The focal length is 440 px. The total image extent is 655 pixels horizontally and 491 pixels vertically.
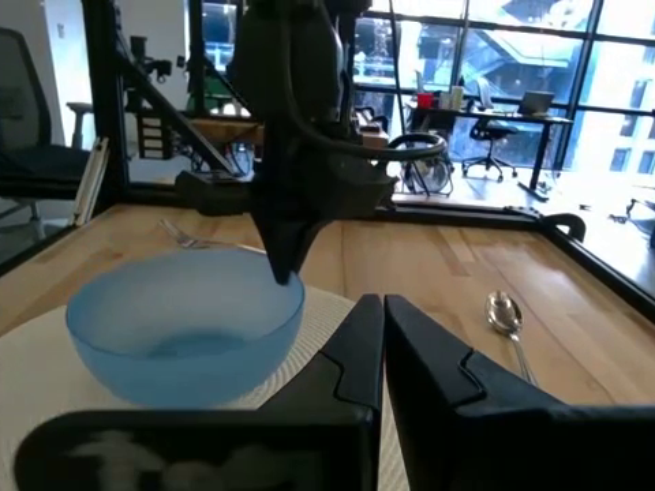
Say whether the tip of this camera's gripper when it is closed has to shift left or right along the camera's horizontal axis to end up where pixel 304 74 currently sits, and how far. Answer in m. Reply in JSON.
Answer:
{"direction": "left", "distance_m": 0.028}

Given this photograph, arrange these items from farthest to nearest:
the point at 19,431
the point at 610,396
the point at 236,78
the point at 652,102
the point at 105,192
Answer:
1. the point at 652,102
2. the point at 105,192
3. the point at 610,396
4. the point at 19,431
5. the point at 236,78

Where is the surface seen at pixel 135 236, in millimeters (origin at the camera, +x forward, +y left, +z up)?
(624, 263, 12)

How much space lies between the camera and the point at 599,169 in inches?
172.25

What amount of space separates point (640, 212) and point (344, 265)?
4.22 metres

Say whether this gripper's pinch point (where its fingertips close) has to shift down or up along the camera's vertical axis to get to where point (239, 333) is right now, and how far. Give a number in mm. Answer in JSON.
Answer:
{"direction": "down", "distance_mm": 60}

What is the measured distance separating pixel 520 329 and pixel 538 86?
4454 millimetres

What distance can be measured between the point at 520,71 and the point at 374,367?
4.78 metres

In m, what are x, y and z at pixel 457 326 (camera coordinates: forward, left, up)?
(0.454, -0.135, -0.084)

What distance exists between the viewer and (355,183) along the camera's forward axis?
0.30m

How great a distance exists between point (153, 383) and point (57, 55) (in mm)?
3679

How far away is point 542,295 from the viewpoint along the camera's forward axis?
53.4 cm

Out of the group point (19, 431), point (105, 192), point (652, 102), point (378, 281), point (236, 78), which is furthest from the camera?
point (652, 102)

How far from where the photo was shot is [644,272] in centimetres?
277.7

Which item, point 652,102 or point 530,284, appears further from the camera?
point 652,102

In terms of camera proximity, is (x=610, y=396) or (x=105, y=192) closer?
(x=610, y=396)

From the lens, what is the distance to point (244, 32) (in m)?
0.24

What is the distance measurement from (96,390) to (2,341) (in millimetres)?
115

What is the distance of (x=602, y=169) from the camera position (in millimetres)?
4369

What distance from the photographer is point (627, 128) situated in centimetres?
418.7

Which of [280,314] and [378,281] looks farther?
[378,281]

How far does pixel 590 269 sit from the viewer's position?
609 millimetres

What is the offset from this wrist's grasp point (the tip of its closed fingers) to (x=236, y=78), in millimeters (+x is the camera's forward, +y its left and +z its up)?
(149, 68, 114)

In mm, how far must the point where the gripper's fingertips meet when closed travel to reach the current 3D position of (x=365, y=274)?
450

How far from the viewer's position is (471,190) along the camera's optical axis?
13.469 ft

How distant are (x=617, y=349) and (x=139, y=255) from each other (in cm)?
55.0

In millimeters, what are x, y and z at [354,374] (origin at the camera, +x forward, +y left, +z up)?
(67, -4, -19)
